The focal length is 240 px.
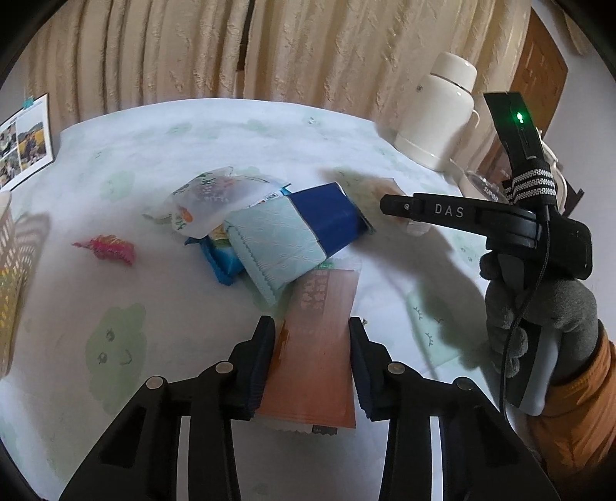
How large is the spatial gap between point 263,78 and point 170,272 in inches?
32.80

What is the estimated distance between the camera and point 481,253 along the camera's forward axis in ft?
0.787

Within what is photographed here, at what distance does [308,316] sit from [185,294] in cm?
7.8

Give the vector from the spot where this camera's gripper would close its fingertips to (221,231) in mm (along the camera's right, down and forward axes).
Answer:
(-55, -54, 13)

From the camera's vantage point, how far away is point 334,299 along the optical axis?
0.125 m

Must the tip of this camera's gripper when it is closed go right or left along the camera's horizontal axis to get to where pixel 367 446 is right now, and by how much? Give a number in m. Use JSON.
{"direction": "right", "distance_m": 0.032}

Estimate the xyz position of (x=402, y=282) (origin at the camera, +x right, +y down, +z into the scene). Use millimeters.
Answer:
(75, 17, 177)

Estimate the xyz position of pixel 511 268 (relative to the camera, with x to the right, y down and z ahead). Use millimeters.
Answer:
(130, 4, 110)

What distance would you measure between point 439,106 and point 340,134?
0.195 m

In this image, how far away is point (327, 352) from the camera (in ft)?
0.330

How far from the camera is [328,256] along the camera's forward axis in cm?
16.0

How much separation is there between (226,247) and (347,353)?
9.2 cm

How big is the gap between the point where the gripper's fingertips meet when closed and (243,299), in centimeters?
4.3

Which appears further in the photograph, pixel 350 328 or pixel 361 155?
pixel 361 155

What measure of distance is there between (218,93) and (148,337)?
2.702 feet

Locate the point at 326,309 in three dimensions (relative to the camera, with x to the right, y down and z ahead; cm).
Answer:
(0.9, 2.5, 11.9)

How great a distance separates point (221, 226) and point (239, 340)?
72 millimetres

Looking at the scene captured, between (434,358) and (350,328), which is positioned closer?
(350,328)

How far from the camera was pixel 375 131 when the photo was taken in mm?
446

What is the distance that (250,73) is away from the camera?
24.47 inches

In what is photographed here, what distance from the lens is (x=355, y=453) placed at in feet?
0.302

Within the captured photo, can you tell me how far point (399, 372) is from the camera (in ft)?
0.238

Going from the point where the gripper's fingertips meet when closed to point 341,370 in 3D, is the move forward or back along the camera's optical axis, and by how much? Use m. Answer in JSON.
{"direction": "back", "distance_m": 0.036}

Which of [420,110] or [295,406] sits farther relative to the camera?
[420,110]

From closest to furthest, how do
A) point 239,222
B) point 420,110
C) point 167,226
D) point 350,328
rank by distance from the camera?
point 350,328
point 239,222
point 167,226
point 420,110

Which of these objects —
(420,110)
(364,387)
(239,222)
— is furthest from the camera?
(420,110)

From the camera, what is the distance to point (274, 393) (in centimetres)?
8.6
